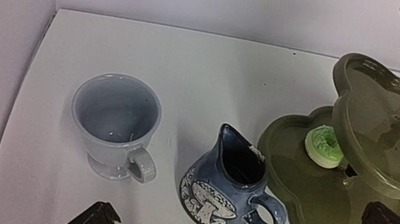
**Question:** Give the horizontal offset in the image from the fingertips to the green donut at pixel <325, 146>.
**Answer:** Right 123 millimetres.

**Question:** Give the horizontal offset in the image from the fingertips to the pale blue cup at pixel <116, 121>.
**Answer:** Left 137 millimetres.

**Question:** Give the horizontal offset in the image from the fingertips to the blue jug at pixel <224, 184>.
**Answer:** Left 15 millimetres.

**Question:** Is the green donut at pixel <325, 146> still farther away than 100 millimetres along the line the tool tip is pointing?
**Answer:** Yes.

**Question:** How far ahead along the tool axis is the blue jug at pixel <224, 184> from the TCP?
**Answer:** 130 millimetres.

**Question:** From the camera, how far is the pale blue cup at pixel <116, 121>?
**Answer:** 300 millimetres.

